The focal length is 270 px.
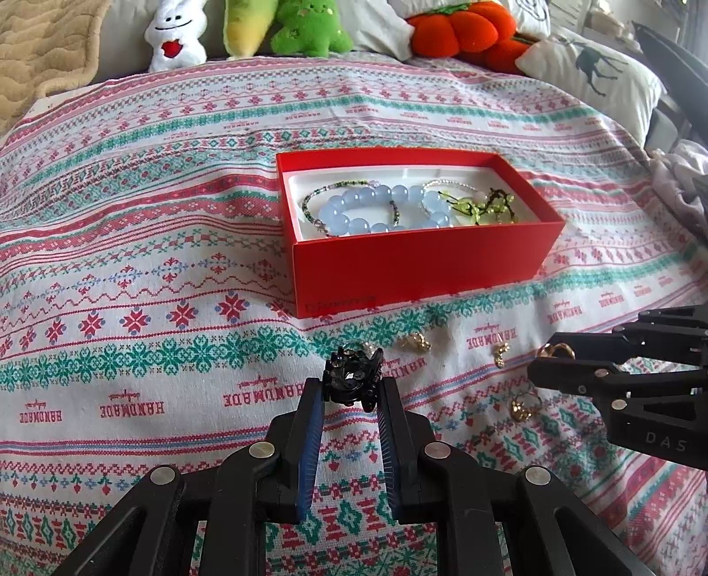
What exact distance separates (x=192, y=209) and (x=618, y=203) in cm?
52.5

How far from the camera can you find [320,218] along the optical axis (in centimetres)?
18.3

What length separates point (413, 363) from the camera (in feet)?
0.575

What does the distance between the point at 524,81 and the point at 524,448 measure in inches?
23.20

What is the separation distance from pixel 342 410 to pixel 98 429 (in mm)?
130

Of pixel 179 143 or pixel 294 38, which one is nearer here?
pixel 179 143

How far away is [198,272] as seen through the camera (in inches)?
6.87

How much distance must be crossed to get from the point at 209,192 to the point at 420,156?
0.549 feet

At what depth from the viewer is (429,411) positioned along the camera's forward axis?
0.158 metres

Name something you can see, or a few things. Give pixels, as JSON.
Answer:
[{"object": "black ring", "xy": [352, 380]}]

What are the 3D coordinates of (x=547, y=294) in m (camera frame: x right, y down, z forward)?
(0.143, -0.002, 0.210)

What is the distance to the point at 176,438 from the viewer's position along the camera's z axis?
128 mm

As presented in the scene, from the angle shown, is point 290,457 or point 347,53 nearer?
point 290,457

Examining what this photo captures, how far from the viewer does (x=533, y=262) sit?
0.210 m

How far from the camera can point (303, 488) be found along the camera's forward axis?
70 millimetres

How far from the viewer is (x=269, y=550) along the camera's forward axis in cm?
10.3

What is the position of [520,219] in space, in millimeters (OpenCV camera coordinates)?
(122, -57, 213)

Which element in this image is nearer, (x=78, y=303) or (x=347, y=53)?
(x=78, y=303)
